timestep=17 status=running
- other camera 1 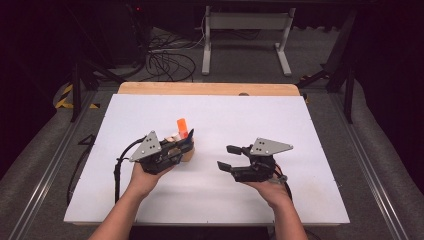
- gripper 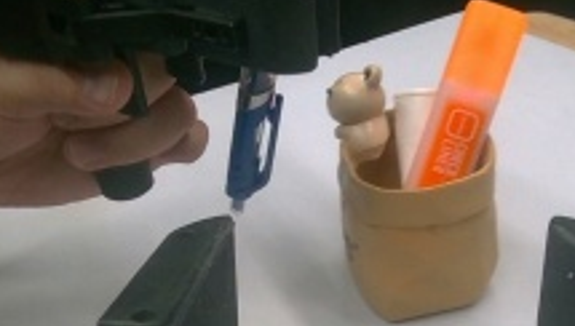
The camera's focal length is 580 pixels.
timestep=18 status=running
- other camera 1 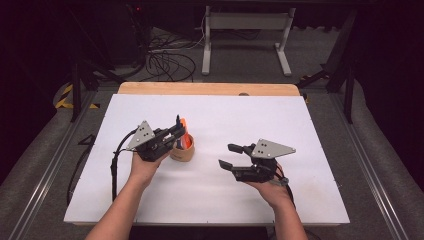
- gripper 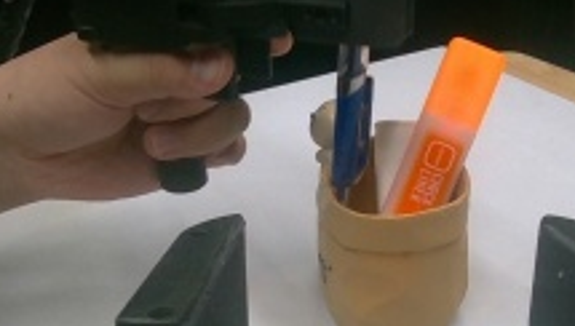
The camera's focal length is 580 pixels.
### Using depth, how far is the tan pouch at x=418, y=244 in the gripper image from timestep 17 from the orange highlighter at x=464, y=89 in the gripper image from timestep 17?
0.068 metres or so.

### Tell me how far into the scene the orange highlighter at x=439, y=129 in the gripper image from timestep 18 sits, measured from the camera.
The depth is 0.253 metres.

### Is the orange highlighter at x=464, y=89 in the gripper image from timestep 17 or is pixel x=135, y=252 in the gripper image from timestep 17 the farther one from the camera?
Pixel x=135, y=252 in the gripper image from timestep 17 is further.

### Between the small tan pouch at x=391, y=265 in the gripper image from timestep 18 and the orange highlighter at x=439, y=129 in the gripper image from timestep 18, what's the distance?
I'd say 0.063 metres.

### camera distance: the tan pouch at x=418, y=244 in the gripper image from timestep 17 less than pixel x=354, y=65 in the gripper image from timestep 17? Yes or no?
Yes.

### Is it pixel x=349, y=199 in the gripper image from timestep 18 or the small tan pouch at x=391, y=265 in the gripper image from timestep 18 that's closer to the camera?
the small tan pouch at x=391, y=265 in the gripper image from timestep 18

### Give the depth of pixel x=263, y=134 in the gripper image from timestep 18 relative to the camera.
Estimated at 0.486 metres.

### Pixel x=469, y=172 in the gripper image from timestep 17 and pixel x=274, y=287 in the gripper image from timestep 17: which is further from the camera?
Pixel x=274, y=287 in the gripper image from timestep 17 is the more distant one.

